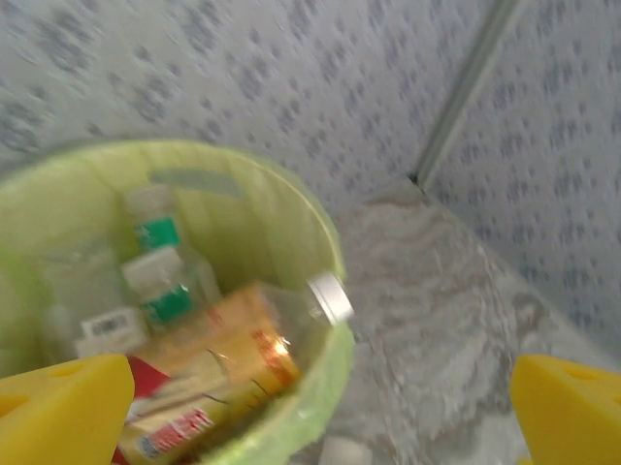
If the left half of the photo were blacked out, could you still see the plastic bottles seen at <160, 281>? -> no
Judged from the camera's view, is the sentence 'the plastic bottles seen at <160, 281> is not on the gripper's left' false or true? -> false
